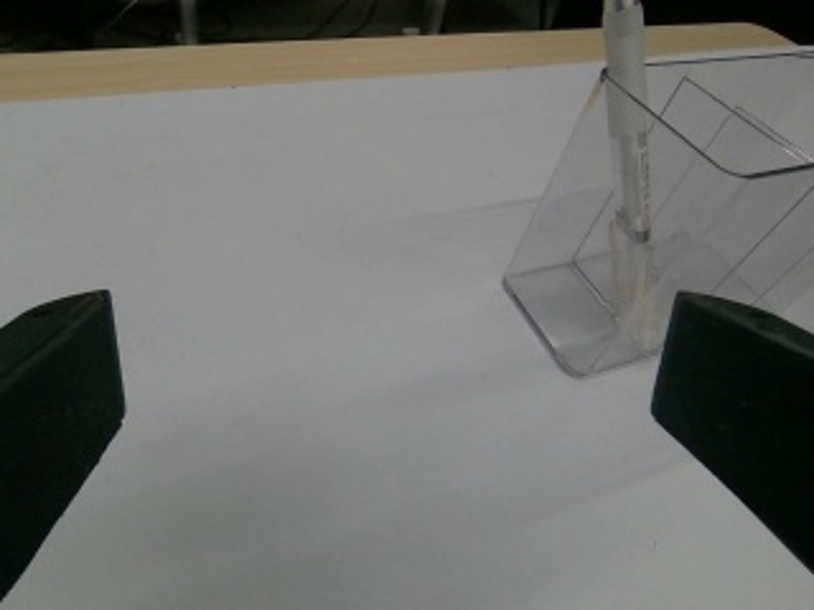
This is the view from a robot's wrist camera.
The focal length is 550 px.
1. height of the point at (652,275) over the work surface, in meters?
Approx. 0.057 m
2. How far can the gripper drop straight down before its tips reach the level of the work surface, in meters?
Approx. 0.091 m
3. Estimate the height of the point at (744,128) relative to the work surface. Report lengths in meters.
Approx. 0.082 m
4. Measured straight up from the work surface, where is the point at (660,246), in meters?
Approx. 0.068 m
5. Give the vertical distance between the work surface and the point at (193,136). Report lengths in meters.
Approx. 0.000 m
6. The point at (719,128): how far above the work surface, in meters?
Approx. 0.081 m
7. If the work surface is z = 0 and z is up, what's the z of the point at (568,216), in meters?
Approx. 0.050 m
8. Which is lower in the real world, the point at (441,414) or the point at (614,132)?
The point at (441,414)
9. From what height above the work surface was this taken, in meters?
Approx. 0.181 m
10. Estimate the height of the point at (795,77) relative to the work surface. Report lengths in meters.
Approx. 0.094 m
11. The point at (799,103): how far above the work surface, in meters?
Approx. 0.085 m
